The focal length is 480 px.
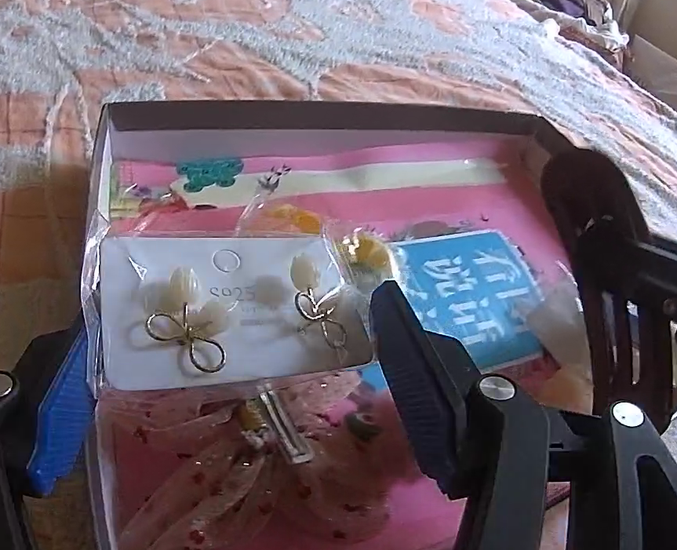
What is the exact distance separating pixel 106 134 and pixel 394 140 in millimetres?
172

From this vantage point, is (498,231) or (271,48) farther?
(271,48)

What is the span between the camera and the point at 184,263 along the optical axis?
0.111 meters

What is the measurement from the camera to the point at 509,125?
320 mm

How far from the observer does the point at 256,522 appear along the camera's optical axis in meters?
0.132

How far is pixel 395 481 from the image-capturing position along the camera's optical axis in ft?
0.501

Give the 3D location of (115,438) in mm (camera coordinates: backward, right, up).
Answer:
(-132, -65, -53)

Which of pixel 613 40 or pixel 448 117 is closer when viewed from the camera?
pixel 448 117

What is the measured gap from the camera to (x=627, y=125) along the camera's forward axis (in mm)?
466

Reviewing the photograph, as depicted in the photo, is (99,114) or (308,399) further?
(99,114)

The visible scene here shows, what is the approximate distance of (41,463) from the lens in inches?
2.46

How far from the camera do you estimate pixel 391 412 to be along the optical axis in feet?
0.535

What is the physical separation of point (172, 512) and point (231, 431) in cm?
3.1

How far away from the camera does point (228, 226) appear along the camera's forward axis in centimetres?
23.0

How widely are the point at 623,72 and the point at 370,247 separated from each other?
158.8 cm

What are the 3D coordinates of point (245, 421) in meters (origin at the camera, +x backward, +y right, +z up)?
(-0.141, -0.026, -0.045)

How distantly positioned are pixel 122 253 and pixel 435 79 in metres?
0.378
